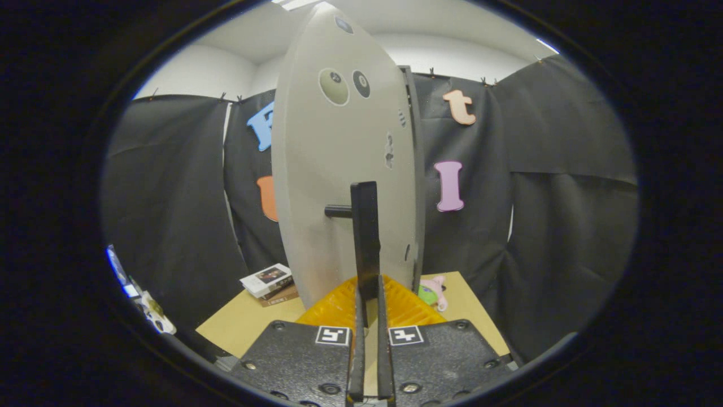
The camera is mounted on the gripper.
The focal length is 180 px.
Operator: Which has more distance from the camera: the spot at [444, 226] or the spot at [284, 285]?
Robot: the spot at [444, 226]
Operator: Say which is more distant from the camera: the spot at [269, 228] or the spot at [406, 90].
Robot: the spot at [269, 228]
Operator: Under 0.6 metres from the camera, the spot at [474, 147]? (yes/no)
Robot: no
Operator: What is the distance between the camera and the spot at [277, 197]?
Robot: 0.116 metres
